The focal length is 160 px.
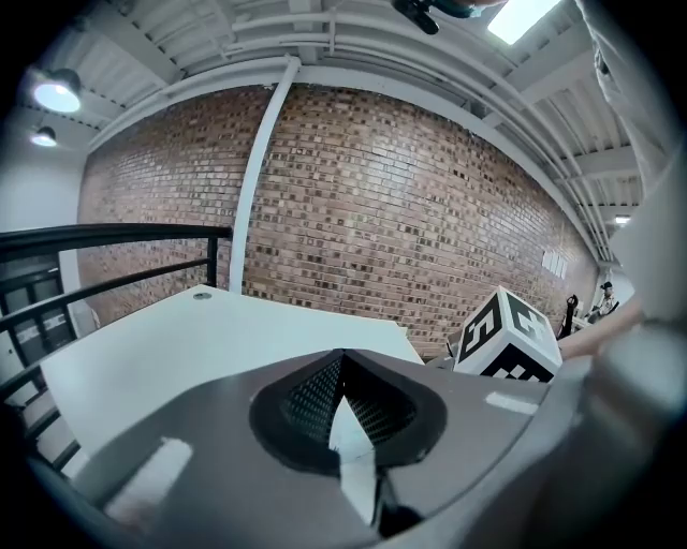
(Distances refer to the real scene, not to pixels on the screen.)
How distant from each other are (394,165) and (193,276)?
1.922 meters

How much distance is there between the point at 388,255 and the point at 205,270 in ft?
5.005

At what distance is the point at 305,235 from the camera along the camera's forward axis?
1.147 m

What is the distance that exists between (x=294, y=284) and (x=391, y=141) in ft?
4.468

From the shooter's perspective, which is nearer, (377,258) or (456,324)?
(377,258)

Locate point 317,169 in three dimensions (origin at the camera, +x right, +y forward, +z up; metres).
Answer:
(-0.201, 1.062, 0.745)

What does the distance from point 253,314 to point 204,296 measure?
210 mm

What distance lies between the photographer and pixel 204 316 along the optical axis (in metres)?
0.349

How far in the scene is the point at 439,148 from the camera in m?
1.059

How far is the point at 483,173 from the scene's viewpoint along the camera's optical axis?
3.633ft

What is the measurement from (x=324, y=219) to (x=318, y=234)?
0.119 meters

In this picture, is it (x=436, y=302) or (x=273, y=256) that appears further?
(x=436, y=302)

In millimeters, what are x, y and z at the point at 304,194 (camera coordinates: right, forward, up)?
(-293, 1092, 560)

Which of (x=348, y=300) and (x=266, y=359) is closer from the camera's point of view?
(x=266, y=359)

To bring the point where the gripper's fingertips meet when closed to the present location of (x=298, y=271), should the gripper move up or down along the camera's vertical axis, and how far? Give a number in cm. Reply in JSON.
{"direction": "up", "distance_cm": 5.2}

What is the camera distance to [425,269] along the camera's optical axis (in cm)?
124.5

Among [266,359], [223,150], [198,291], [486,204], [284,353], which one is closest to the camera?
[266,359]

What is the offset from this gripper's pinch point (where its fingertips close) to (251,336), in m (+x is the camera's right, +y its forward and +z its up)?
(-0.233, 0.235, -0.103)

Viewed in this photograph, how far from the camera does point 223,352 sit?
266 millimetres

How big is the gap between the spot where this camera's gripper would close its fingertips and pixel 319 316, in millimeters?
447

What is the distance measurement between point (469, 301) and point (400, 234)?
983mm

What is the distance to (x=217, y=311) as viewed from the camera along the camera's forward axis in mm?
395

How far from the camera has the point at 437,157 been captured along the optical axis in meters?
1.074

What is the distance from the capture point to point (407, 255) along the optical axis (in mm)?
1216

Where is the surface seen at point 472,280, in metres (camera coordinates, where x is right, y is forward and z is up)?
(1.203, 1.292, -0.083)

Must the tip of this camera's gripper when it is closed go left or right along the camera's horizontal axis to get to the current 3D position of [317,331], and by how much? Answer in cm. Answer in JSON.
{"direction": "left", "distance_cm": 8.7}

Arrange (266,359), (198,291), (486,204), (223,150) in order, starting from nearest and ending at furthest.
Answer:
(266,359) → (198,291) → (223,150) → (486,204)
